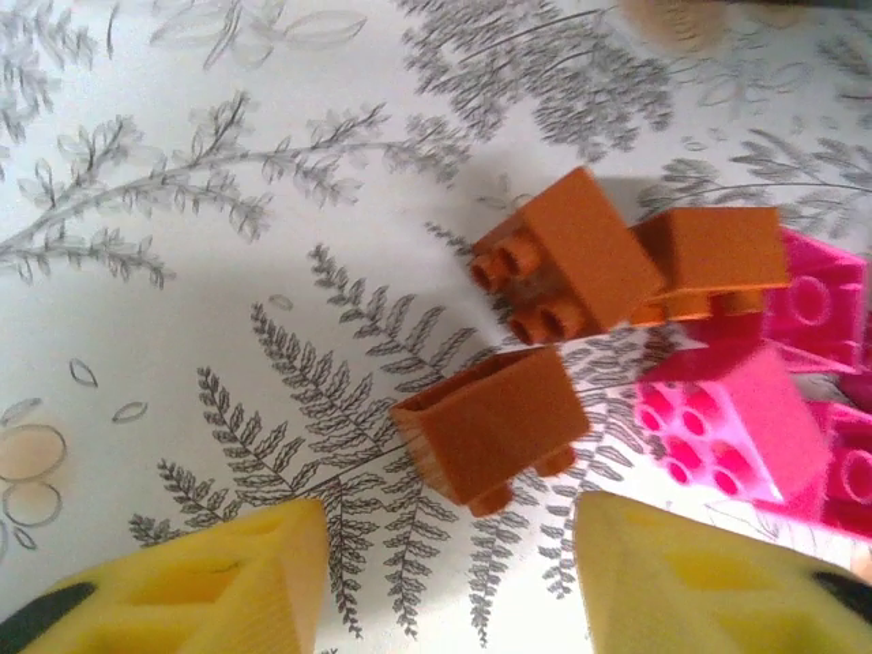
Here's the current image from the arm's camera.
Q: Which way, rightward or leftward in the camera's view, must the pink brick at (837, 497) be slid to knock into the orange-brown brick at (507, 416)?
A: leftward
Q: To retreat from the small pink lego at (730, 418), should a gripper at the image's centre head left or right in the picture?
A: left
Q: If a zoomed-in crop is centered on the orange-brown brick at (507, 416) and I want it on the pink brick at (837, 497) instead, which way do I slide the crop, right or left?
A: right
